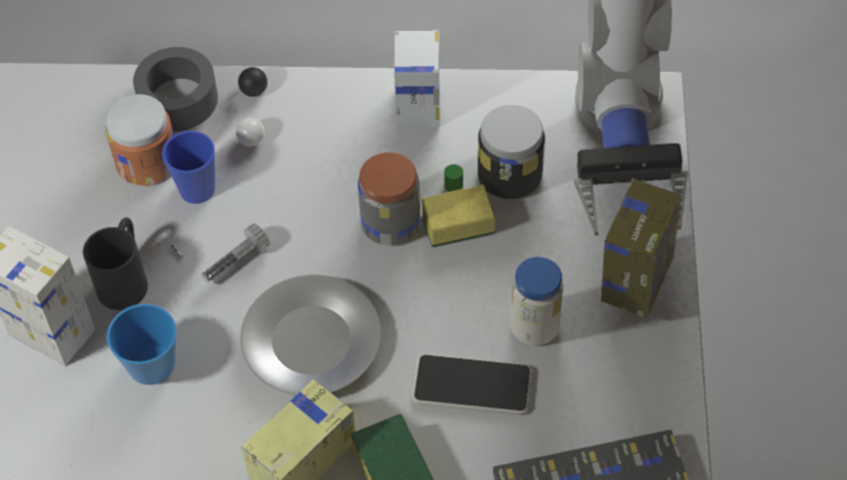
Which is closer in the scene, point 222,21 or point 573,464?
point 573,464

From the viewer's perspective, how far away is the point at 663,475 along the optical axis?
76.86 inches

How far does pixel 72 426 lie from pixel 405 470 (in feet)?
1.395

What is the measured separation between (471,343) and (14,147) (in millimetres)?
709

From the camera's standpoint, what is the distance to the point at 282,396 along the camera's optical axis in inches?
80.43

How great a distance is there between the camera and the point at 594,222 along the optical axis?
2057 millimetres

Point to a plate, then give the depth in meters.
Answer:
(310, 333), 2.089 meters

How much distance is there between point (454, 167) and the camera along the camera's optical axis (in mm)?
2197

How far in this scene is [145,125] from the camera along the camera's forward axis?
84.96 inches

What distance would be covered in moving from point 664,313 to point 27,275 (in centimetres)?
80.0

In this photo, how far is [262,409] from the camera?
6.671 ft

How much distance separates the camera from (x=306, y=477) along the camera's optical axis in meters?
1.946

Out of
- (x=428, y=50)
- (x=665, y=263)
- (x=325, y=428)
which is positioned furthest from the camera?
(x=428, y=50)

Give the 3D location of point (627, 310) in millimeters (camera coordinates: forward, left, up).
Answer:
(2080, -261, -90)

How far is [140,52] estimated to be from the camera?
10.446ft

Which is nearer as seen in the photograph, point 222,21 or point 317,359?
point 317,359

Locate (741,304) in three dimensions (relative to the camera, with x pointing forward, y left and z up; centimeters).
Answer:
(283.8, -55.4, -11.2)

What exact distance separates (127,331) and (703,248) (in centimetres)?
122.5
